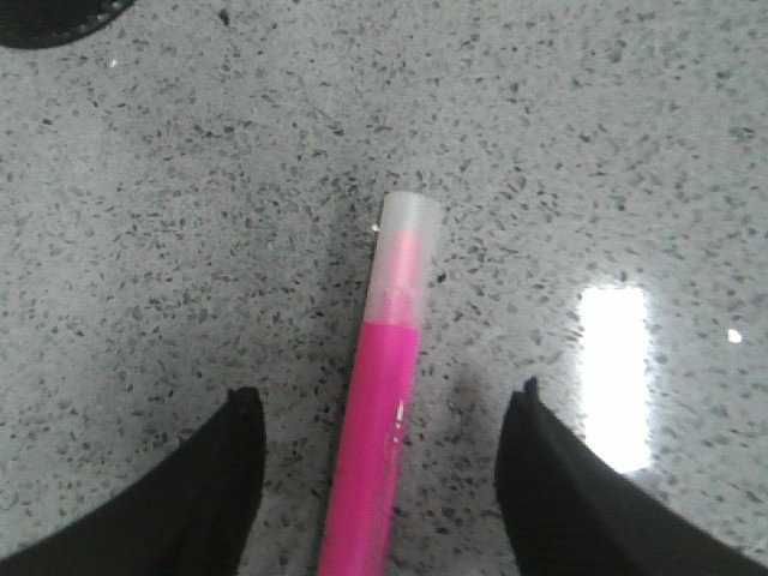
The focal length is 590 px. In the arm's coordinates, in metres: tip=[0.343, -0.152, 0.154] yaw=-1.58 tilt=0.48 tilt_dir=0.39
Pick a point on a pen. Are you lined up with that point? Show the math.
Pen: at (387, 360)
Spot straight below the gripper: (404, 408)
Error right in the picture ≈ -0.004 m
Error up in the picture ≈ 0.012 m
Picture right, in the arm's axes = (cos(yaw), sin(yaw)) = (cos(-1.58), sin(-1.58)) = (-0.009, -1.000)
Picture up, in the arm's axes = (-sin(yaw), cos(yaw)) = (1.000, -0.009)
Move = error right * picture right + error up * picture up = -0.004 * (-0.009, -1.000) + 0.012 * (1.000, -0.009) = (0.012, 0.004) m
New position = tip + move = (0.343, -0.152) + (0.012, 0.004) = (0.355, -0.148) m
Distance to move = sqrt(0.012^2 + 0.004^2) = 0.013 m
Lined up (within 0.02 m)? 0.013 < 0.02, so yes
